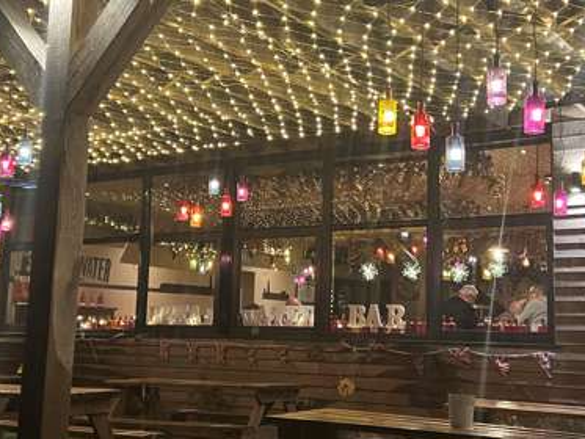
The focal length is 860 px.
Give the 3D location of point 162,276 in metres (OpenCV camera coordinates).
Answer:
(-1.67, 0.73, 11.14)

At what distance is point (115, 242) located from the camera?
1163cm

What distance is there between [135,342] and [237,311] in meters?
1.39

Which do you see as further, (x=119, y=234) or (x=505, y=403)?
(x=119, y=234)

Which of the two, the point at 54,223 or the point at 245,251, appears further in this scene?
the point at 245,251

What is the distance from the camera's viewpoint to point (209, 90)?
27.0ft

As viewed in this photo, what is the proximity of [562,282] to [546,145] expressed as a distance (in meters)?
1.41

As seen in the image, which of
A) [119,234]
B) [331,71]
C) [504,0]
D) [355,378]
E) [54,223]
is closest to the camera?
[54,223]

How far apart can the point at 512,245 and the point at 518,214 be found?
45 centimetres

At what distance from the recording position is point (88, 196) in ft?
40.1

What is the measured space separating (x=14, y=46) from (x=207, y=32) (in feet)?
6.25

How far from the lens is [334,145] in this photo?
9.78 m

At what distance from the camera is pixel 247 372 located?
9.69m

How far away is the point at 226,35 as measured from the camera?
6680 millimetres

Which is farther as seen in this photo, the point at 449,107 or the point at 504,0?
the point at 449,107

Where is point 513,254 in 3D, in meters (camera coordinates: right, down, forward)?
(2.28, 0.36, 8.80)

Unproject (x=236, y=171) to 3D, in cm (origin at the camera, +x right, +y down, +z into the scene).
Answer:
(-69, -58, 1059)

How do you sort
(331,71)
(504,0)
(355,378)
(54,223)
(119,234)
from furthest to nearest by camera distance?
(119,234) > (355,378) > (331,71) > (504,0) > (54,223)

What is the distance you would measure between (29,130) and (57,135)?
5.75m

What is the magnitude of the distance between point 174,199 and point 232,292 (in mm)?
1691

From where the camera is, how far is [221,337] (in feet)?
33.5

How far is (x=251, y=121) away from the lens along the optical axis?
944 centimetres

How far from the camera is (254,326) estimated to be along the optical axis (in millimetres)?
10020
